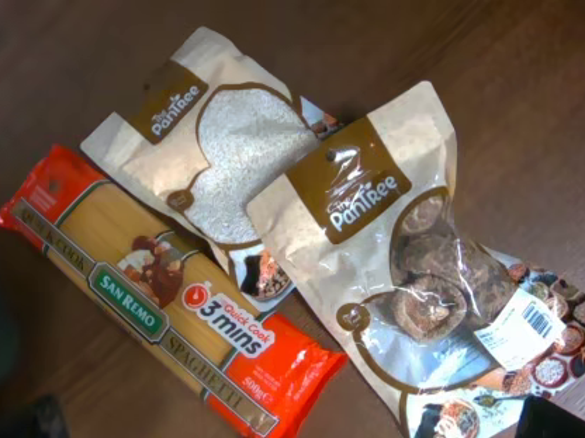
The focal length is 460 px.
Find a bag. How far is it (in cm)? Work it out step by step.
Location: (220, 131)
Edge pixels: (180, 222), (295, 95)
Size in pixels = √((295 − 180)² + (222 − 95)²) = 171 px
Actual size ≈ 14.1 cm
Depth = focal length × actual size ÷ size in pixels = 460 × 14.1 ÷ 171 = 37.9 cm
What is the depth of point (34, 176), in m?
0.383
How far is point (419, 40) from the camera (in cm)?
37.6
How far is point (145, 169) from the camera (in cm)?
38.5
